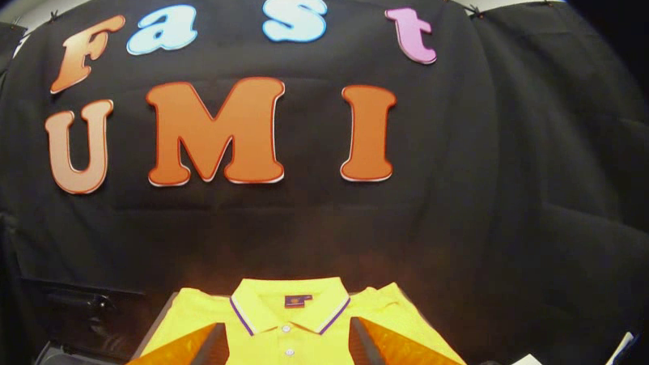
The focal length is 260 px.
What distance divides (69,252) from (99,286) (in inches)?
7.42

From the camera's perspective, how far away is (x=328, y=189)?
735mm

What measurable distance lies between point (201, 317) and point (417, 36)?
1.076m

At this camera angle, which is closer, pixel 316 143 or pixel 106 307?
pixel 106 307

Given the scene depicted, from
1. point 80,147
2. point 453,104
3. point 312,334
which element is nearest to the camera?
point 312,334

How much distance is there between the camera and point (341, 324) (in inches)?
11.32

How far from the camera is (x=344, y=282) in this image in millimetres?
785

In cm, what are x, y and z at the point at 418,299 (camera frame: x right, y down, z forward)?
(37.5, 48.6, 84.8)

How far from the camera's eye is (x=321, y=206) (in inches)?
29.05

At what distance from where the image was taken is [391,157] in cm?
76.6

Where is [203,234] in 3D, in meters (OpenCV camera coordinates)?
(-0.342, 0.164, 0.670)

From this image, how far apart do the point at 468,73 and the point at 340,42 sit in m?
0.512

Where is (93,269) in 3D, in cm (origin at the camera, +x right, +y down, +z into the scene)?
(-78.8, 32.0, 57.7)

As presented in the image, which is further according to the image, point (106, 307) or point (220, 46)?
point (220, 46)

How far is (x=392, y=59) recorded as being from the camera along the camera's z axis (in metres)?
0.735

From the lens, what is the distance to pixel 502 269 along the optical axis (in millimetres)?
774

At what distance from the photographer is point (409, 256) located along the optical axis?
0.819 meters

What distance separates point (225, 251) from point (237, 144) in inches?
13.84

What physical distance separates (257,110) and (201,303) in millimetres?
556

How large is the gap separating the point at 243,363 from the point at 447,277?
2.913 feet

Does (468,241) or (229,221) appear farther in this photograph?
(468,241)

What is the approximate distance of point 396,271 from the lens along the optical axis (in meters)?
0.818

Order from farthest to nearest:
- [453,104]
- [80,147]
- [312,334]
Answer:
1. [453,104]
2. [80,147]
3. [312,334]
